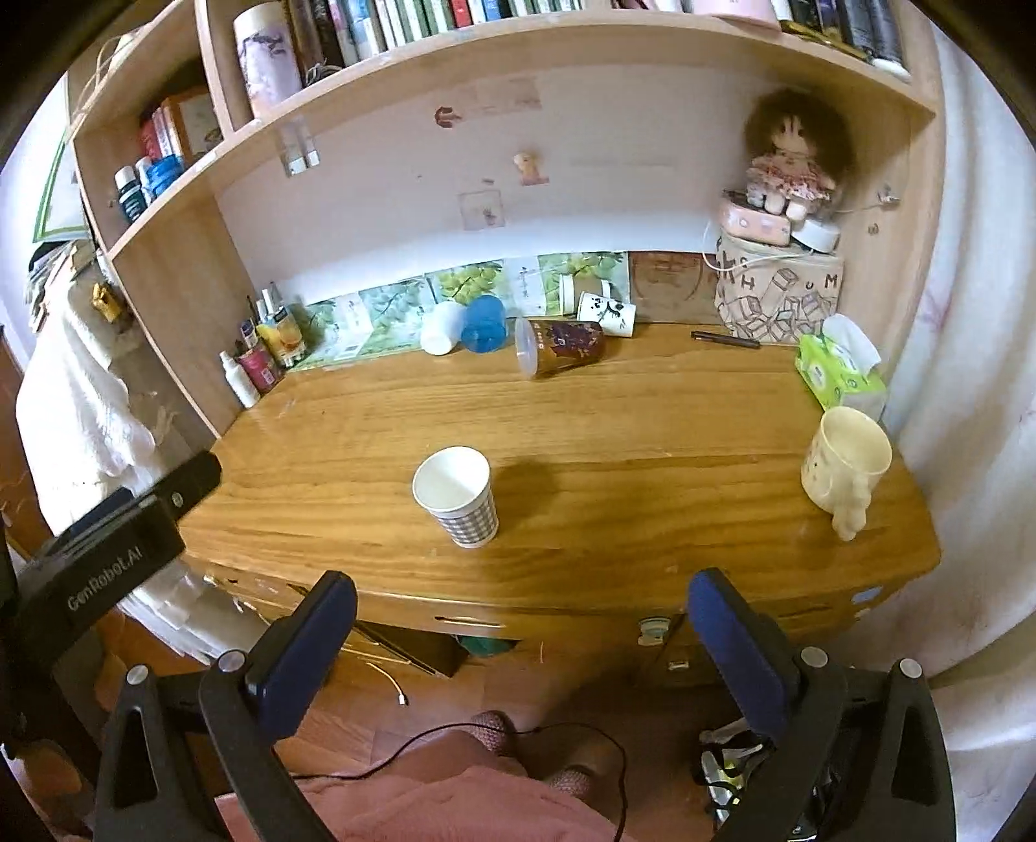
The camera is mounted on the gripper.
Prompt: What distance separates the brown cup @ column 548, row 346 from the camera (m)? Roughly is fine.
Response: 0.51 m

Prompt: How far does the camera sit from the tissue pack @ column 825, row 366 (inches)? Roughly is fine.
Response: 16 in

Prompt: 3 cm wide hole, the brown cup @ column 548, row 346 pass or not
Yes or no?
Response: No

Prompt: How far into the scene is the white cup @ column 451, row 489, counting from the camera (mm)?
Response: 374 mm

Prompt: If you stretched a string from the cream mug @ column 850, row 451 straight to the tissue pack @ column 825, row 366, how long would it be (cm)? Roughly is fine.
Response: 14 cm

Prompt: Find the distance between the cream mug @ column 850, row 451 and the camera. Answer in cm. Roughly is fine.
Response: 33 cm

